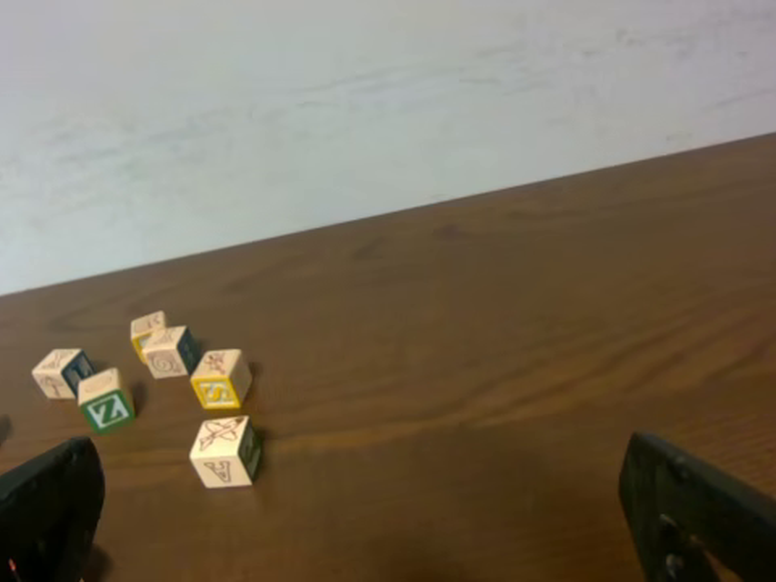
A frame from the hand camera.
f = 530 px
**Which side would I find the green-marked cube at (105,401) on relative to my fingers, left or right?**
left

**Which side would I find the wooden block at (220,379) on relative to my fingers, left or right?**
left

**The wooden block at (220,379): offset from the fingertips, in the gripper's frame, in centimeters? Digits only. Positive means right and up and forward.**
[-9.2, -13.8, 23.5]

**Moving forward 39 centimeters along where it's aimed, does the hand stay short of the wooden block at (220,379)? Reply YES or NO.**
NO.

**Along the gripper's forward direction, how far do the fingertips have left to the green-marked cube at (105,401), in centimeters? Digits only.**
23.0

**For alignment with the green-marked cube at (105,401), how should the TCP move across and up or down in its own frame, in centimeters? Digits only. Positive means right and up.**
[-17.5, -15.5]

